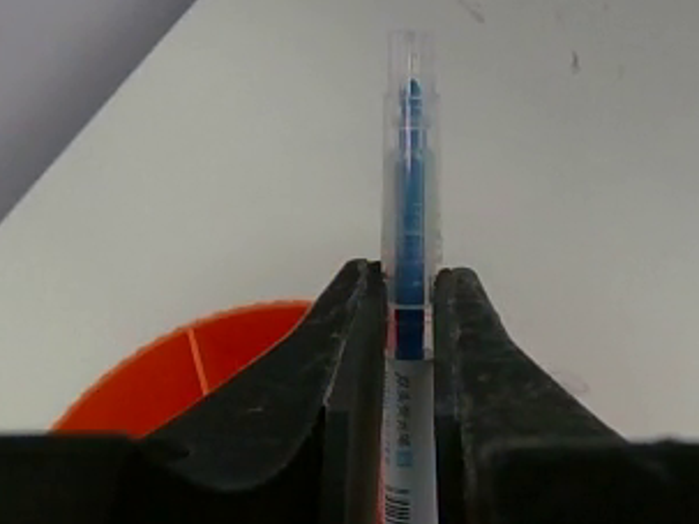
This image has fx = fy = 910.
Operator: How far back from the lens is the orange holder at x=185, y=365? Answer in meters.
Robot: Roughly 0.256 m from the viewpoint.
Operator: is the spot at x=633, y=511 closer than 0.08 m to the camera
Answer yes or no.
Robot: yes
Operator: Guess how far the spot at x=377, y=289 is from the lens. Answer in meters.
Robot: It's about 0.131 m away.
Operator: Which of the spot at x=134, y=84 or the spot at x=520, y=222 is the shorter distance from the camera?
Robot: Looks like the spot at x=520, y=222.
Operator: What is the distance between the camera and the spot at x=497, y=195? Answer in meters.
Robot: The spot at x=497, y=195 sits about 0.353 m away.
Operator: depth from camera for the spot at x=273, y=241
Answer in meters.
Robot: It's roughly 0.370 m from the lens.
Operator: From this vantage point, how far off is the spot at x=137, y=201? Answer in meters.
Robot: Approximately 0.395 m.
